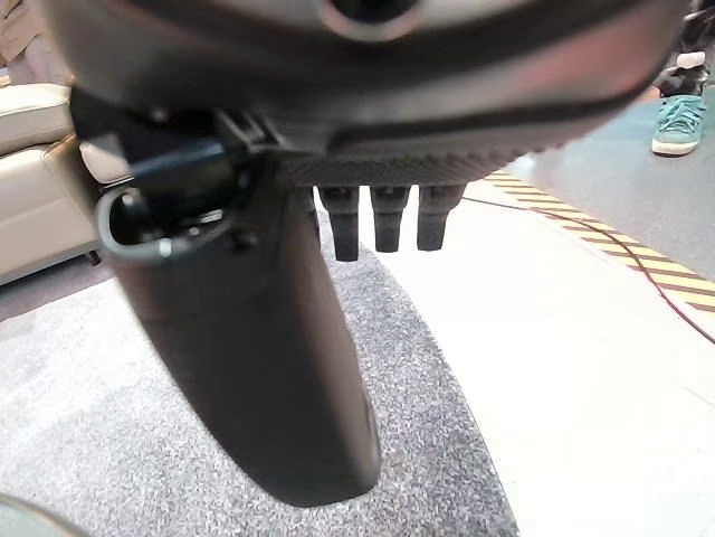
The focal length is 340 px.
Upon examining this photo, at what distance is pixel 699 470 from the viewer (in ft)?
1.061

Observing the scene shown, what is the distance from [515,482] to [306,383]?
37.6cm

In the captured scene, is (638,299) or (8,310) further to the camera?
(8,310)

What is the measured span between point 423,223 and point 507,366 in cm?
40.7

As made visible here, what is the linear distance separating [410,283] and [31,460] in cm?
64.6

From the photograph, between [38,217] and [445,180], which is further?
[38,217]

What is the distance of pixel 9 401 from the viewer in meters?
0.570

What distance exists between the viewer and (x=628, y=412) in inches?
15.13

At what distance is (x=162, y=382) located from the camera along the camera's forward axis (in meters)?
0.552

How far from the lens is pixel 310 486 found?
0.292 ft

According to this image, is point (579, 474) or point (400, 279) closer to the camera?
point (579, 474)

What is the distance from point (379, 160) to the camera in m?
0.062

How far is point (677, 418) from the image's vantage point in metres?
0.366

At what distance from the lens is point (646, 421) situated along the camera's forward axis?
0.373 metres

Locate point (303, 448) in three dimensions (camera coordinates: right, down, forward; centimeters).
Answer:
(-1.3, 4.2, 8.4)

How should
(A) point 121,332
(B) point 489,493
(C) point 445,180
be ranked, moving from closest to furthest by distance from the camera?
(C) point 445,180 < (B) point 489,493 < (A) point 121,332

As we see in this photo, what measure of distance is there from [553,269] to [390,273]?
292mm

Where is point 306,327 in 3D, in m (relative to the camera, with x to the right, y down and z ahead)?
(-0.011, 0.010, 0.075)

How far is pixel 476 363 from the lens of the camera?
0.470 metres

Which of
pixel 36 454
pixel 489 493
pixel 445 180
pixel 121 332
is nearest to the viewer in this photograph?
pixel 445 180

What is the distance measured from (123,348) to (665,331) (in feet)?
2.877

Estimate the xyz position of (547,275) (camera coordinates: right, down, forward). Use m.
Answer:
(0.334, -0.008, 0.587)

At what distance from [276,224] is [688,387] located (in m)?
0.539
